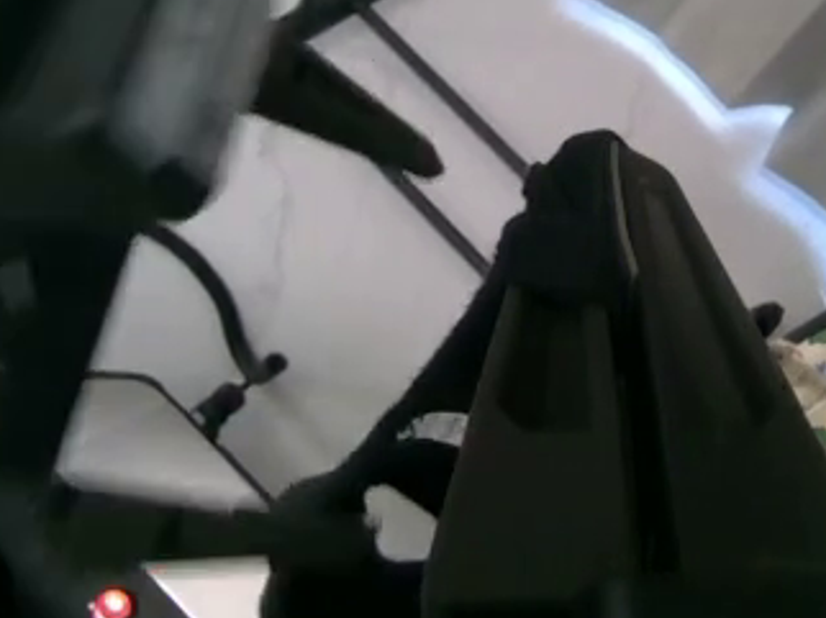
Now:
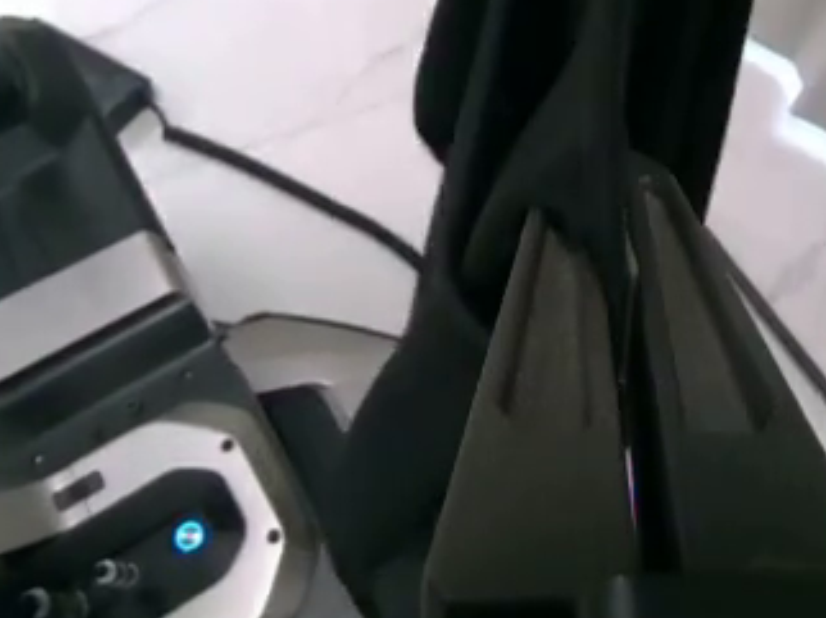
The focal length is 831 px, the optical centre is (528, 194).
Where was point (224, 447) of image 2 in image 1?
out of view
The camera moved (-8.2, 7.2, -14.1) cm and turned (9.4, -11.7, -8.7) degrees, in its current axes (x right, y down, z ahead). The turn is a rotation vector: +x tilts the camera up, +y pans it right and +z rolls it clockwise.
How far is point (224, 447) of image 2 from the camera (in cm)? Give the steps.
In image 1: out of view, so can't triangulate
Depth by eye ~ 49.6 cm
